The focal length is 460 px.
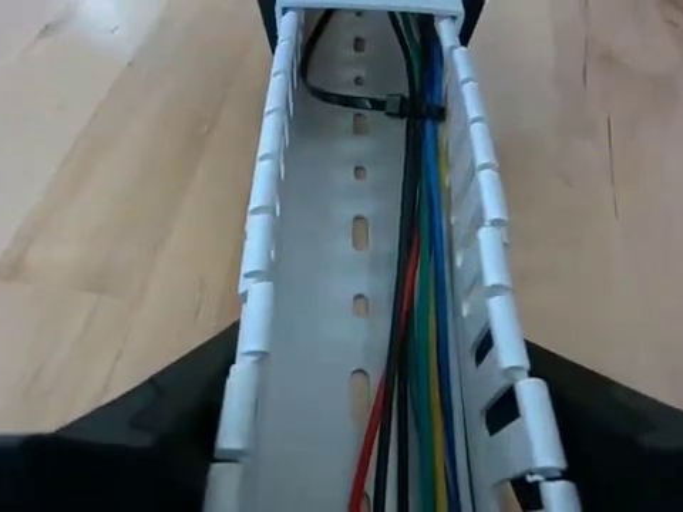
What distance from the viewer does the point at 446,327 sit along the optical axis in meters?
0.113

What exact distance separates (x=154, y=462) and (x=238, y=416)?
1.6 cm

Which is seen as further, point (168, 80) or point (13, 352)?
point (168, 80)

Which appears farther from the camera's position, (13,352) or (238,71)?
(238,71)

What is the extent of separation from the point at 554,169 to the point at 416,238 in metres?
0.063

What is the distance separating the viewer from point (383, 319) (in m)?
0.120

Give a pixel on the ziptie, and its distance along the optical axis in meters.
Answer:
(364, 98), 0.157 meters

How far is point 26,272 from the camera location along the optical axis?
12.7 centimetres

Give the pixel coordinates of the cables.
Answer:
(417,297)

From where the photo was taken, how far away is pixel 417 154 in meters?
0.138

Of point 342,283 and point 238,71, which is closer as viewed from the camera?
point 342,283

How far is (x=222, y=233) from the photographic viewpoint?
13.7cm

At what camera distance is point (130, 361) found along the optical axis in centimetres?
11.6

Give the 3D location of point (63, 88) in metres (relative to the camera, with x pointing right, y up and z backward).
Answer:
(-0.104, 0.062, -0.167)

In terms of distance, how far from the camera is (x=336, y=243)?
0.429ft

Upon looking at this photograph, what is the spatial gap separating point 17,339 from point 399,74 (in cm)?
14.7

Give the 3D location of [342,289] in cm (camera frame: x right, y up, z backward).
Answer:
(0.0, -0.9, -12.4)

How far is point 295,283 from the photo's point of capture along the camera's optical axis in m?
0.125

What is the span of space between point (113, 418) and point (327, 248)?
0.259ft
